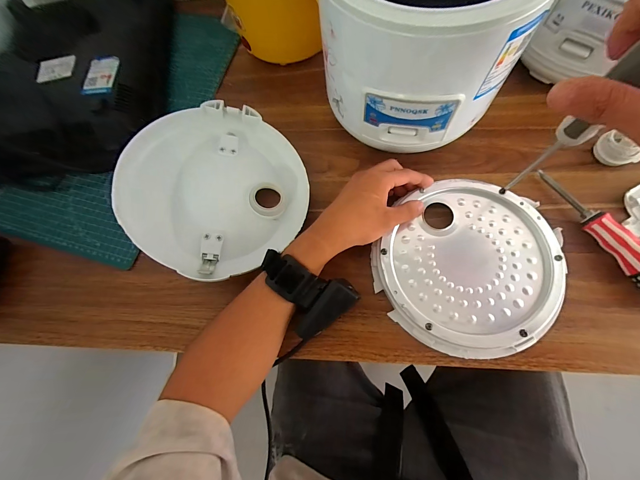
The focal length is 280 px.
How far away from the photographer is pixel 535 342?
0.28 meters

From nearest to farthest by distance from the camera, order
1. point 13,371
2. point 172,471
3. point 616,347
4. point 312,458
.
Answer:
point 172,471, point 616,347, point 312,458, point 13,371

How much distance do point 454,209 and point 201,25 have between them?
50.5 centimetres

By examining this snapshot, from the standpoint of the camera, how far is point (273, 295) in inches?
10.53

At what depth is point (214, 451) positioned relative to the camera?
238 mm

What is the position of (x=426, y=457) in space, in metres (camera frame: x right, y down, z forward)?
(0.147, 0.300, 0.385)

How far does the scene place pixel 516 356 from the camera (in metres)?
0.28

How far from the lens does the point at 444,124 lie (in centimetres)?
29.1

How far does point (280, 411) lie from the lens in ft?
1.52

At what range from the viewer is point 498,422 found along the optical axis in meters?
0.40

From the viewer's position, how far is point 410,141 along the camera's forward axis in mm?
316

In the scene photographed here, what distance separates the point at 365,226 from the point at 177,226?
0.708 feet

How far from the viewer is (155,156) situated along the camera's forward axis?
0.32m

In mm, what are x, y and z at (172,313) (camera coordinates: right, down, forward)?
(-173, 86, 328)

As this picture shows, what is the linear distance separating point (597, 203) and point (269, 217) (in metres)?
0.39

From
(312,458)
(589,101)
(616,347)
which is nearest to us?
(589,101)

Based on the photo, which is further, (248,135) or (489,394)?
(489,394)

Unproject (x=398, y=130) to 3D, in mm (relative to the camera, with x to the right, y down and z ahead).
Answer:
(87, -121, 307)

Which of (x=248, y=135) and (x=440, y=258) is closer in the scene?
(x=440, y=258)

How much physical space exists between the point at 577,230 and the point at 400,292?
21.6cm

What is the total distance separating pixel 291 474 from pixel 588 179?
0.55m

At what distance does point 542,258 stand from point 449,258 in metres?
0.09

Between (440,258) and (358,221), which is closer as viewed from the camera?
(358,221)
